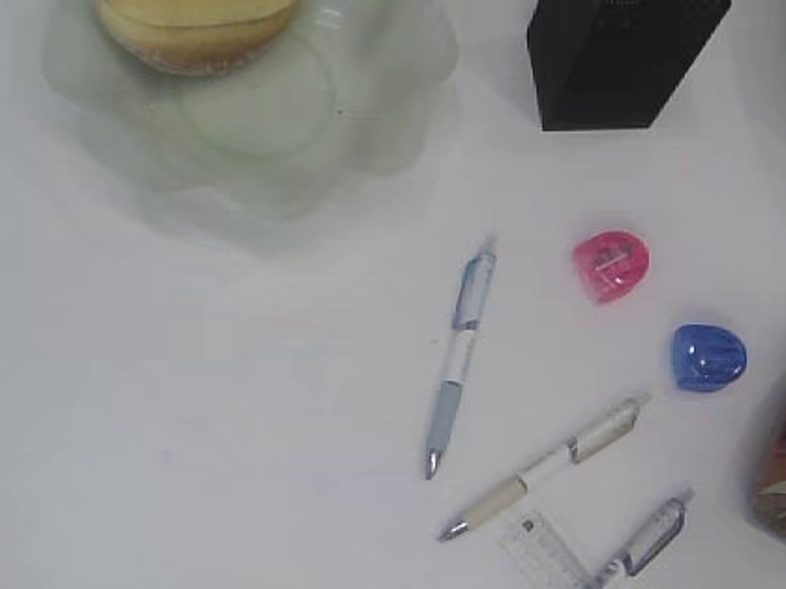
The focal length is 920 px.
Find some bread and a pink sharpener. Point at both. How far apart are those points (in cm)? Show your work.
Bread: at (175, 36), depth ≈ 48.7 cm
Pink sharpener: at (612, 261), depth ≈ 53.2 cm
Difference in the image plane ≈ 26.3 cm
Depth difference = 53.2 - 48.7 = 4.5 cm
Straight-line distance = sqrt(difference in the image plane^2 + depth difference^2) = sqrt(26.3^2 + 4.5^2) = 26.7 cm
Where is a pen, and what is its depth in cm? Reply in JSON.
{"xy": [475, 286], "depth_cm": 52.3}
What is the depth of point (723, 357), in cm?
52.2
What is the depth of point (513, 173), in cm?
55.6
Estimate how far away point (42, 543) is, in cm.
46.0
